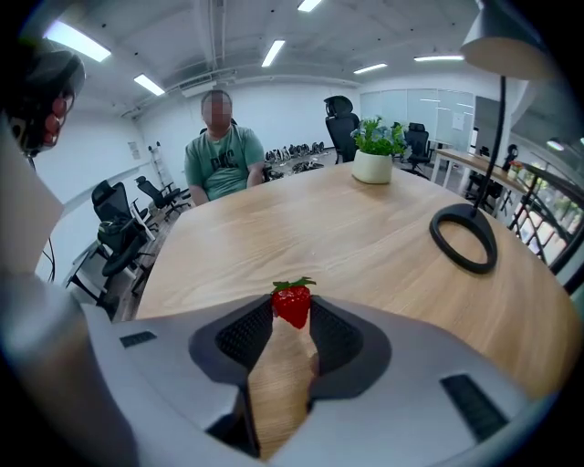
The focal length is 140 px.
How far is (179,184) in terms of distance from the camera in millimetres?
3590

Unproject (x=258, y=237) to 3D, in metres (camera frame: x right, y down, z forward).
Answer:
(-0.061, 0.013, 0.239)

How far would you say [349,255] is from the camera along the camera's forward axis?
0.178m

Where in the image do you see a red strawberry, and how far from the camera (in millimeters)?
[293, 304], 101 millimeters

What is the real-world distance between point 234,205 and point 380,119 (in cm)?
45.4

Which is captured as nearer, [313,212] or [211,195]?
[313,212]

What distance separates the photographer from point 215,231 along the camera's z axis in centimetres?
27.9

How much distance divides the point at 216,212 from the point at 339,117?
118.1cm

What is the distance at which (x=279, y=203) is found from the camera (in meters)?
0.325

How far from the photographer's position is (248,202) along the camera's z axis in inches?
14.10

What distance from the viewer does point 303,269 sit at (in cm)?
17.4

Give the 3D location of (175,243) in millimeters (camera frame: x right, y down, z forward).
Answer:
(-284, 31, 272)

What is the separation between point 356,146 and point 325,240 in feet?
3.646

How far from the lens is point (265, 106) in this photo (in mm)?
3479

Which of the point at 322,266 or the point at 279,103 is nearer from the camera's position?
the point at 322,266

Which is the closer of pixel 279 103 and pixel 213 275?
pixel 213 275

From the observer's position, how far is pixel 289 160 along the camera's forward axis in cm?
427.2

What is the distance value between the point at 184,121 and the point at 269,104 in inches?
106.44
